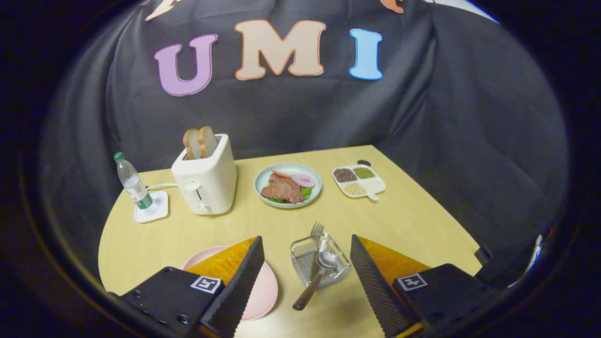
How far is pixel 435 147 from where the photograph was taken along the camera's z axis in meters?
0.718

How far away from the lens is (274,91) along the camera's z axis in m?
0.642

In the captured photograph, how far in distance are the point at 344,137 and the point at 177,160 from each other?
69.4 cm

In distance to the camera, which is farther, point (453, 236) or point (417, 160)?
point (417, 160)

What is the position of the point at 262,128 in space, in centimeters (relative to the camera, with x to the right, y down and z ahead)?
(-16.1, -19.6, 72.9)

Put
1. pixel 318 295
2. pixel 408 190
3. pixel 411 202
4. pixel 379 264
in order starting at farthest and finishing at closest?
pixel 408 190
pixel 411 202
pixel 318 295
pixel 379 264

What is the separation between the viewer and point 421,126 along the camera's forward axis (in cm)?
80.1

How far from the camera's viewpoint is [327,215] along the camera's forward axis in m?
0.455

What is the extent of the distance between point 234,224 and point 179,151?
21.92 inches

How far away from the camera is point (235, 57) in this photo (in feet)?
1.702

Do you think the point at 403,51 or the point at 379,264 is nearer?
the point at 379,264

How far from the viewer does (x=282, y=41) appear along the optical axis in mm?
510

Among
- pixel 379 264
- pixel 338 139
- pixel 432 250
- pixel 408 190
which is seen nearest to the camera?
pixel 379 264

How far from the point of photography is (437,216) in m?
0.420

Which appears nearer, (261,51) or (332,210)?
(332,210)

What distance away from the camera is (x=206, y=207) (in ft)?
1.287

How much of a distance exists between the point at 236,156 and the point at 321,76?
540 mm

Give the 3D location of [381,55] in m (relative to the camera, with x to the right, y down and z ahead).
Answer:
(0.351, -0.590, 0.584)

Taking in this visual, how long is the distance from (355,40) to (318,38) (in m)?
0.165

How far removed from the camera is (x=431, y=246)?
330mm

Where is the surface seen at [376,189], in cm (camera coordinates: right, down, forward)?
(24.2, 7.6, 53.3)

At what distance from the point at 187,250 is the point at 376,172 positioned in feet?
2.225

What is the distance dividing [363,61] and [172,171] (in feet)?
2.685
